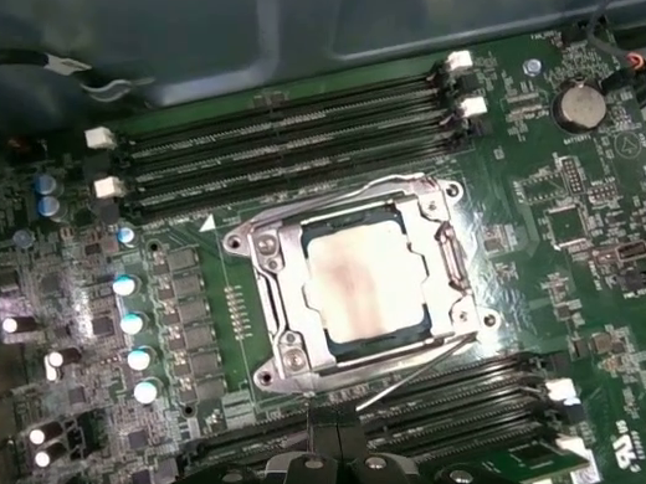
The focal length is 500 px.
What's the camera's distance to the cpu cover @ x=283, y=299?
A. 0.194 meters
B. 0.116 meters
A.
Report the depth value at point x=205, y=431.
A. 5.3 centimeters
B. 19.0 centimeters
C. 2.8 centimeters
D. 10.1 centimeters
B.
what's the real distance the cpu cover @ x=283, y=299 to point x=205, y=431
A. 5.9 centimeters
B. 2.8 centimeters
A.
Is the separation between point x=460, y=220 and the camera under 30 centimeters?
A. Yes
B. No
A.
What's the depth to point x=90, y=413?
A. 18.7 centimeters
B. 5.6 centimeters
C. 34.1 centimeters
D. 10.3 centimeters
A.
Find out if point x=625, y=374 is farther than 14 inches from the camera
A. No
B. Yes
A.
